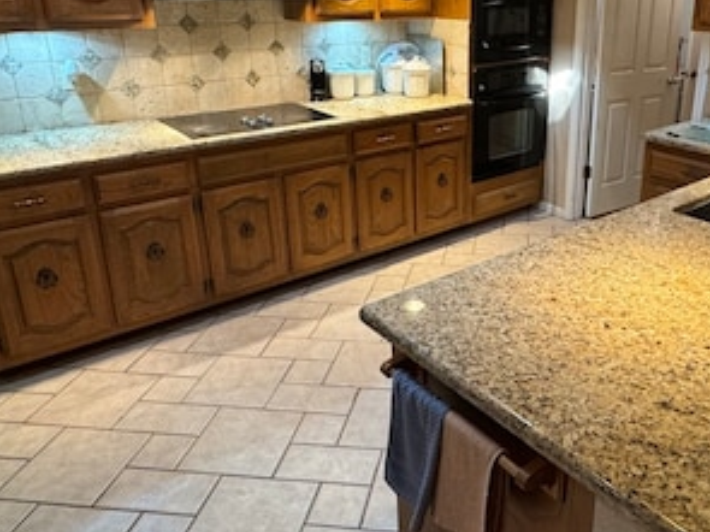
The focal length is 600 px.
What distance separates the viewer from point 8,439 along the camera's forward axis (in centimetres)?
251

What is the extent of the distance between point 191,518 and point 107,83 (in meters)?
2.02

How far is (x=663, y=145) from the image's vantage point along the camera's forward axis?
8.37 feet

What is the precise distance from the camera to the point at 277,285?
3310mm

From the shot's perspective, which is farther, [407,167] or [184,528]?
[407,167]

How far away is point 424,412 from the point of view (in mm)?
1183

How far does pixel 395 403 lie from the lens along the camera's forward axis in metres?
1.26

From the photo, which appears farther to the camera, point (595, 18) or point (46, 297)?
point (595, 18)

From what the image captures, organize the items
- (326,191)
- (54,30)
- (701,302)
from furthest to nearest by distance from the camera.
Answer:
(326,191), (54,30), (701,302)

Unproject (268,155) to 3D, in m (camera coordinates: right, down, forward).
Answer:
(-0.37, -0.54, 2.92)

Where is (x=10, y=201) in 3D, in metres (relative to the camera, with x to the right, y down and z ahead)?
(-1.22, -0.27, 2.50)

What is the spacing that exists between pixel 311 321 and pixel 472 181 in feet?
4.39

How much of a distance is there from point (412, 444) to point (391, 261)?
7.76 ft

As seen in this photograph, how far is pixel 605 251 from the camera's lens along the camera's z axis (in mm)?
1462

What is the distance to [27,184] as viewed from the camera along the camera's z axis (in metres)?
2.52

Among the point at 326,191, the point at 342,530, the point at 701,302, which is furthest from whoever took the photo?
the point at 326,191

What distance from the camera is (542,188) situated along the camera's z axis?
4019 mm

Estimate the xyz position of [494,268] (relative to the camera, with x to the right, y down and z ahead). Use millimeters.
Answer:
(351, 1, 1424)

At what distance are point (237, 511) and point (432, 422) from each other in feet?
3.68

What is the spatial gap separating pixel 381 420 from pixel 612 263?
1.22 meters

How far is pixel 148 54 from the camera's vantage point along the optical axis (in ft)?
10.1

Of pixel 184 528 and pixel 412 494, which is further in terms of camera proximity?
pixel 184 528

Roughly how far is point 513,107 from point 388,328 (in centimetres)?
281
